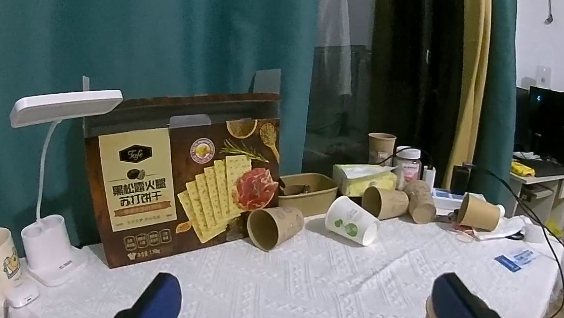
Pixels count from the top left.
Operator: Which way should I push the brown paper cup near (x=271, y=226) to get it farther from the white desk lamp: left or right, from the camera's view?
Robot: right
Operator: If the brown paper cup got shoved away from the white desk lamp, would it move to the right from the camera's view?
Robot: yes
